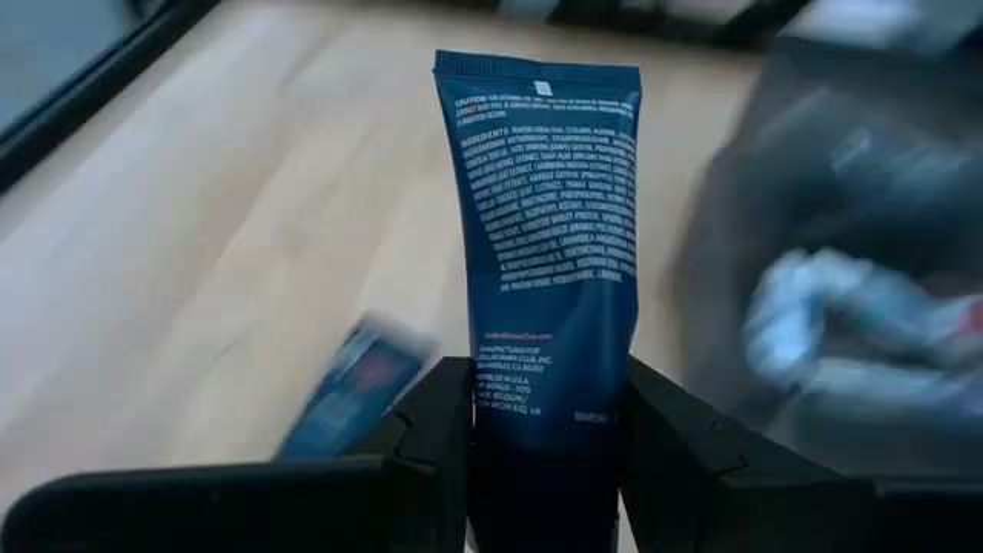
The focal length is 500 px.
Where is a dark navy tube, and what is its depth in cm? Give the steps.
Location: (541, 263)
Opposite edges: (469, 301), (636, 301)
Span in pixels = 636 − 469 = 167 px
Actual span ≈ 3.0 cm
Distance from the camera = focal length × actual span / span in pixels = 500 × 3.0 / 167 = 9.0 cm
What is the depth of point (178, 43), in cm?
43.4
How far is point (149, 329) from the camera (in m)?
0.274
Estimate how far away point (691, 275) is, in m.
0.307
